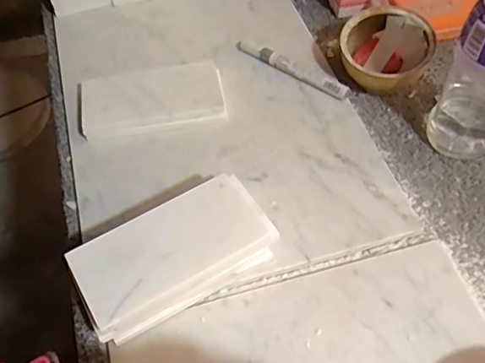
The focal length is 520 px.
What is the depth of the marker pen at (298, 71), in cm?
59.2
